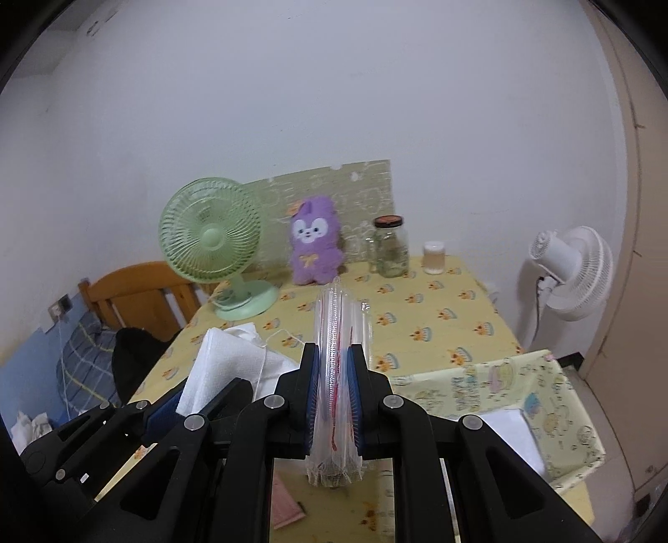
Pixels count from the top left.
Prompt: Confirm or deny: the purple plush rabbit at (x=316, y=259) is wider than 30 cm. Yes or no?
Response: No

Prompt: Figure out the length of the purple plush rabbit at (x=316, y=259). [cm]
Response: Probably 22.9 cm.

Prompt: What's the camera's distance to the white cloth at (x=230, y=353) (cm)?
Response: About 12.2 cm from the camera.

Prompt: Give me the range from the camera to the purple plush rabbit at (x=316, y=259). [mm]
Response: 632 mm or so.

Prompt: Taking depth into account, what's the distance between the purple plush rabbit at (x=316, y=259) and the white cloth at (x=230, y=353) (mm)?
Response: Approximately 521 mm.

